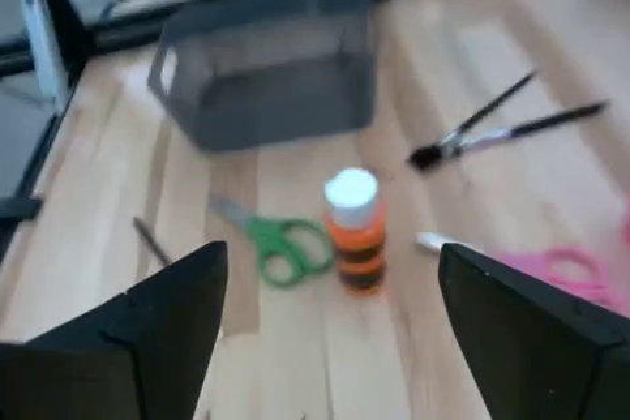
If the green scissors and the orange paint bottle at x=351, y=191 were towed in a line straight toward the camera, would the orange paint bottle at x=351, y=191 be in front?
Yes.
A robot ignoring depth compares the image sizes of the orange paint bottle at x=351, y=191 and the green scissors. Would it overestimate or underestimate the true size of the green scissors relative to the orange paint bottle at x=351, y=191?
Underestimate.
